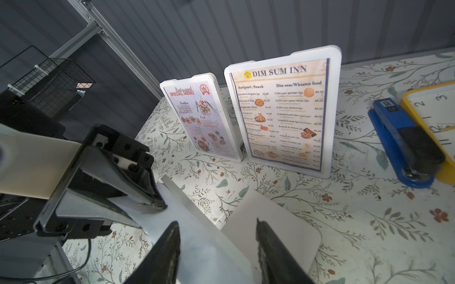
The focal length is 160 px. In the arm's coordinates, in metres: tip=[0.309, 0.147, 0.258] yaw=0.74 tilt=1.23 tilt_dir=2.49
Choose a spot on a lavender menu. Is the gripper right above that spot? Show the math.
Lavender menu: at (201, 117)
Spot straight below the gripper: (288, 269)
Error right in the picture ≈ -0.109 m
Error up in the picture ≈ 0.260 m
Picture right, in the arm's axes = (cos(yaw), sin(yaw)) = (cos(0.74), sin(0.74)) = (0.738, 0.674)
Picture up, in the arm's axes = (-sin(yaw), cos(yaw)) = (-0.674, 0.738)
Move = error right × picture right + error up × picture up = -0.109 × (0.738, 0.674) + 0.260 × (-0.674, 0.738) = (-0.256, 0.118) m
Target = tip + move = (0.309, 0.147) + (-0.256, 0.118) = (0.053, 0.265) m
Distance to move = √((-0.256)² + 0.118²) = 0.282 m
Lined up (within 0.02 m)? 0.282 ≥ 0.02, so no
